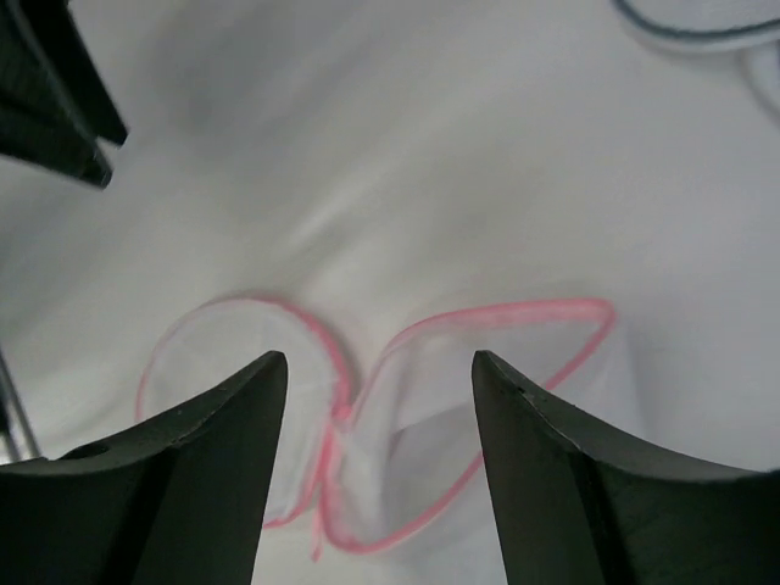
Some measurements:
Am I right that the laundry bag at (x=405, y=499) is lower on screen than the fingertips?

Yes.

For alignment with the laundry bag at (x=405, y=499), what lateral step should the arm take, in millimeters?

I'd say 14mm right.

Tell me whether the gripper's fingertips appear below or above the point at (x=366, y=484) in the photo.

The gripper's fingertips appear above the point at (x=366, y=484) in the photo.

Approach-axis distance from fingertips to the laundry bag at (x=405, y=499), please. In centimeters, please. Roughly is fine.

2cm more.

